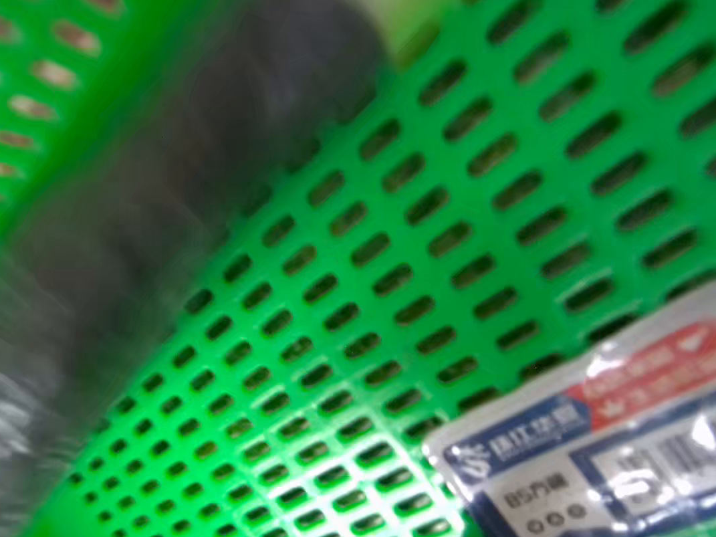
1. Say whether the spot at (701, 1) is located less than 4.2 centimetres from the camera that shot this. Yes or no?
No.
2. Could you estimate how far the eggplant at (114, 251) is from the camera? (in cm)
Approximately 6.5 centimetres.
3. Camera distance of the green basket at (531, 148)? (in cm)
Approximately 7.8 centimetres.
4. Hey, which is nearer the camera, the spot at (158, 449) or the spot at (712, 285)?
The spot at (712, 285).
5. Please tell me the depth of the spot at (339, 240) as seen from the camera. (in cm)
Approximately 8.5 centimetres.
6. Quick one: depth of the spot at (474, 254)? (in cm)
Approximately 8.2 centimetres.
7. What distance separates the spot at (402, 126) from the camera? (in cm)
Approximately 7.9 centimetres.
